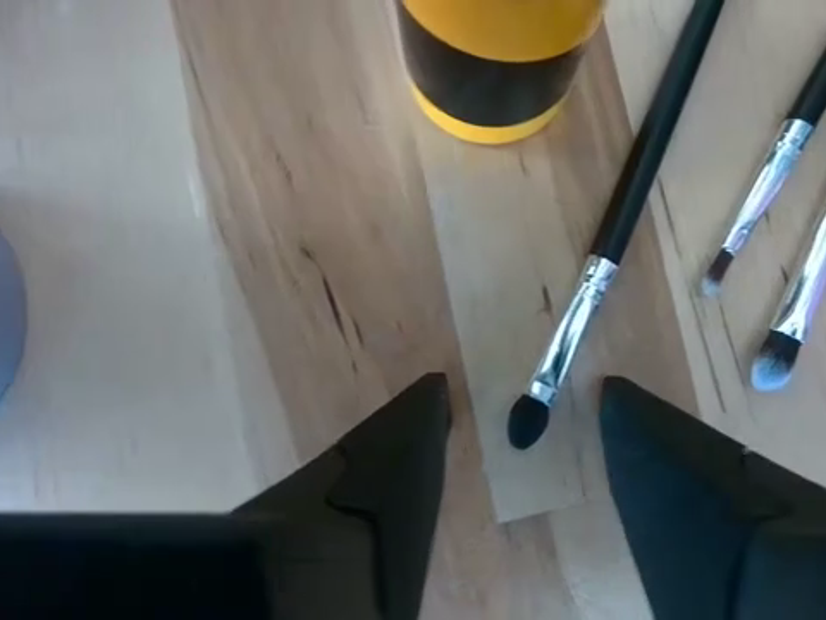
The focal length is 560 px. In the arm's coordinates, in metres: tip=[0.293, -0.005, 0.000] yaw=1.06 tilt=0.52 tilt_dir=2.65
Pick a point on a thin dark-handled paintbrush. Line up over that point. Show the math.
Thin dark-handled paintbrush: pixel (530, 410)
Going straight down, the gripper lands at: (526, 411)
Gap right in the image ≈ 0.000 m
Gap up in the image ≈ 0.000 m
Image right, in the arm's axes = (cos(yaw), sin(yaw)) = (cos(1.06), sin(1.06)) = (0.489, 0.872)
Image up, in the arm's axes = (-sin(yaw), cos(yaw)) = (-0.872, 0.489)
Move = gap right × image right + gap up × image up = 0.000 × (0.489, 0.872) + 0.000 × (-0.872, 0.489) = (0.000, 0.000) m
Goal = tip + move = (0.293, -0.005) + (0.000, 0.000) = (0.293, -0.005) m
Distance to move = √(0.000² + 0.000²) = 0.000 m
Lined up before moving (within 0.02 m)? 0.000 < 0.02, so yes
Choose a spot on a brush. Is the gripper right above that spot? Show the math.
Brush: pixel (771, 369)
Going straight down, the gripper lands at: (526, 411)
Gap right in the image ≈ 0.047 m
Gap up in the image ≈ 0.008 m
Image right, in the arm's axes = (cos(yaw), sin(yaw)) = (cos(1.06), sin(1.06)) = (0.489, 0.872)
Image up, in the arm's axes = (-sin(yaw), cos(yaw)) = (-0.872, 0.489)
Move = gap right × image right + gap up × image up = 0.047 × (0.489, 0.872) + 0.008 × (-0.872, 0.489) = (0.016, 0.045) m
Goal = tip + move = (0.293, -0.005) + (0.016, 0.045) = (0.309, 0.040) m
Distance to move = √(0.016² + 0.045²) = 0.048 m
Lined up (within 0.02 m)? 0.048 ≥ 0.02, so no
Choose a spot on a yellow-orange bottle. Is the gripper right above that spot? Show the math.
Yellow-orange bottle: pixel (493, 50)
Going straight down, the gripper lands at: (526, 411)
Gap right in the image ≈ -0.008 m
Gap up in the image ≈ 0.048 m
Image right, in the arm's axes = (cos(yaw), sin(yaw)) = (cos(1.06), sin(1.06)) = (0.489, 0.872)
Image up, in the arm's axes = (-sin(yaw), cos(yaw)) = (-0.872, 0.489)
Move = gap right × image right + gap up × image up = -0.008 × (0.489, 0.872) + 0.048 × (-0.872, 0.489) = (-0.046, 0.016) m
Goal = tip + move = (0.293, -0.005) + (-0.046, 0.016) = (0.247, 0.011) m
Distance to move = √((-0.046)² + 0.016²) = 0.049 m
Lined up (within 0.02 m)? 0.049 ≥ 0.02, so no
